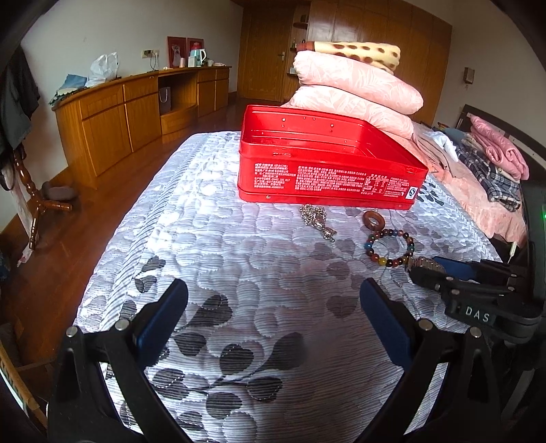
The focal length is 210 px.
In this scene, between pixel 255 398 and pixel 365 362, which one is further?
pixel 365 362

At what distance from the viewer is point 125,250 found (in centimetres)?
16.2

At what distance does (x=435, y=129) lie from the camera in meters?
1.781

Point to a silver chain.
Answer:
[315, 222]

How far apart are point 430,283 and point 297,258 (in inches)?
5.11

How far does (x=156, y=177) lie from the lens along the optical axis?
10.27 inches

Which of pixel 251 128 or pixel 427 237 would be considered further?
pixel 251 128

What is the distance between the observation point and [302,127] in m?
0.393

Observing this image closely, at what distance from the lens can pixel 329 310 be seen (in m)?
0.146

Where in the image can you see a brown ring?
[373, 220]

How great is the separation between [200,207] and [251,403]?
19.3 centimetres

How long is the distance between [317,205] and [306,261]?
3.44 inches

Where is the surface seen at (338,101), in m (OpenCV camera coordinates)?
(0.301, -0.574, 0.832)

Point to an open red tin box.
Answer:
(327, 170)

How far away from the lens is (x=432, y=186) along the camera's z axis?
345mm

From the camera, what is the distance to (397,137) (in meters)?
0.836

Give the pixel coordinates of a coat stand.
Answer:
(30, 191)

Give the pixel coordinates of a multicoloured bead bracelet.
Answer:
(388, 246)

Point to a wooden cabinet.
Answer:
(136, 105)

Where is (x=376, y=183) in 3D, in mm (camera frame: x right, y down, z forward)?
(122, -48, 228)

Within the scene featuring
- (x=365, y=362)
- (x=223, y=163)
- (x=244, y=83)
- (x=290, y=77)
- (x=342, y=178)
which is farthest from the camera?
(x=244, y=83)

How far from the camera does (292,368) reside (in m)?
0.110

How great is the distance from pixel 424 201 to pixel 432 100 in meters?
3.662
